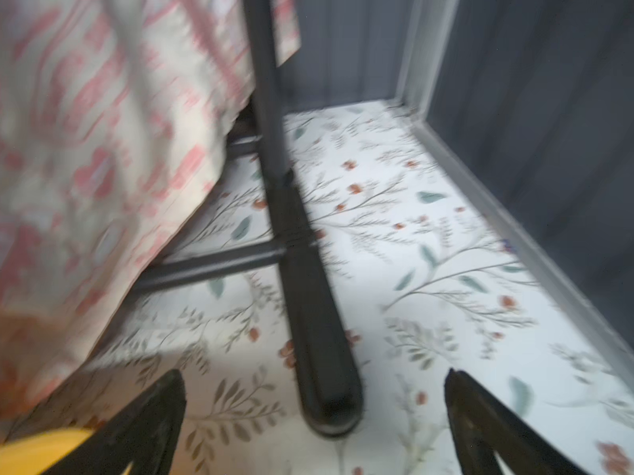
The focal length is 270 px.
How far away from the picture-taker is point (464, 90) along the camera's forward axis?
35.0cm

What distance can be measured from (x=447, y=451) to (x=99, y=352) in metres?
0.244

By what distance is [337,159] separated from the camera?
1.101 feet

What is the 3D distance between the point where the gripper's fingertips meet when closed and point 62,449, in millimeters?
109

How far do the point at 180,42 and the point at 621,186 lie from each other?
13.85 inches

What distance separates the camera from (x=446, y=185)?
0.304 meters

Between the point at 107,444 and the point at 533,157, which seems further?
the point at 533,157

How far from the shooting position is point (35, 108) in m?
0.126

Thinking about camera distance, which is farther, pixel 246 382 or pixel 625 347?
pixel 625 347

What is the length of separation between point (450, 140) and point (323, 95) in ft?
0.685

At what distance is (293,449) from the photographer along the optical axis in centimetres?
16.2

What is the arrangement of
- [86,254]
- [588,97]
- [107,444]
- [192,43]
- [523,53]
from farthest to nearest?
[523,53]
[588,97]
[192,43]
[86,254]
[107,444]

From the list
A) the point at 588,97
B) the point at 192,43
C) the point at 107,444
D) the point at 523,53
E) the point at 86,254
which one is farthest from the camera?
the point at 523,53

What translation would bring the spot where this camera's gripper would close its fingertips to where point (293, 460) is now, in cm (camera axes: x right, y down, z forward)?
(-1.5, 7.3, 6.3)

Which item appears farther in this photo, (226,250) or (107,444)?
(226,250)

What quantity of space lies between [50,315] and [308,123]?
1.114ft

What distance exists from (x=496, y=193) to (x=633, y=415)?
22.5 cm

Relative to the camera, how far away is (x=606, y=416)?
0.169 m

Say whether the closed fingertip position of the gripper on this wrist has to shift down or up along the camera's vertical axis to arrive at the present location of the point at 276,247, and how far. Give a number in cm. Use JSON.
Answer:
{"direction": "up", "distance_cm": 4.2}

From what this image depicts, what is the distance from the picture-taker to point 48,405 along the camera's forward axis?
0.589ft

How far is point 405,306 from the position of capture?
0.215 m

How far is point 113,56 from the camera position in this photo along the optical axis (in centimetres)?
15.4

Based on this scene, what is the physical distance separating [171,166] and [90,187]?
61mm

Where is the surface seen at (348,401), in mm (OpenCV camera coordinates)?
(18, 87, 153)

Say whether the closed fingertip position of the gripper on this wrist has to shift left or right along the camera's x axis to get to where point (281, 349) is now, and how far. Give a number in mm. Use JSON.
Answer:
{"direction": "left", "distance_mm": 28}

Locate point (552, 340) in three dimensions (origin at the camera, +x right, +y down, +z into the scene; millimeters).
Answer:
(176, 71, 197)

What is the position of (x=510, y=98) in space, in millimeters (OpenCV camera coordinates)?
(214, -143, 289)
